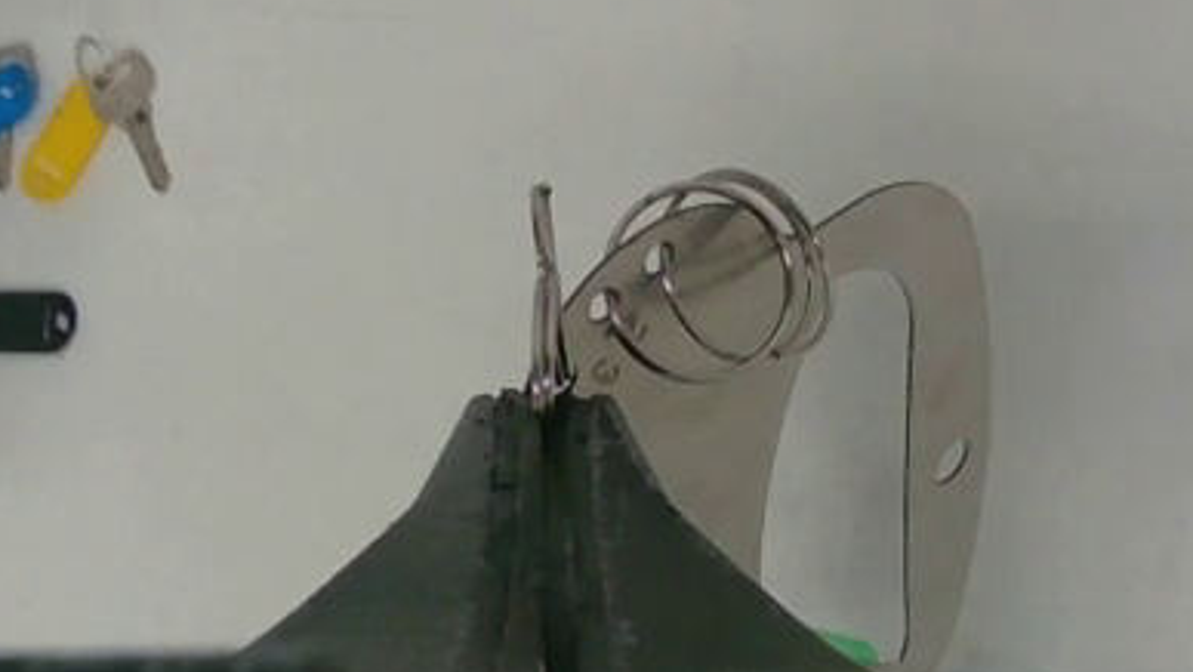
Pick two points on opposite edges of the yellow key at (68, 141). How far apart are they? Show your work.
Physical size: about 4.0 cm
Edges: (34, 198), (92, 103)
Apparent size = sqrt((92 - 34)^2 + (198 - 103)^2) = 111 px
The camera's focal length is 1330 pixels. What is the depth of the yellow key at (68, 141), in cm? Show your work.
Depth = focal length * physical size / apparent size = 1330 * 4.0 / 111 = 47.9 cm
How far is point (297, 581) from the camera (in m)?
0.401
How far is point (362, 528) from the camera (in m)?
0.395
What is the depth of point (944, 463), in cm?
32.9
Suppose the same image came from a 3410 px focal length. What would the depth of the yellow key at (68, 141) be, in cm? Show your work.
Depth = focal length * physical size / apparent size = 3410 * 4.0 / 111 = 122.9 cm
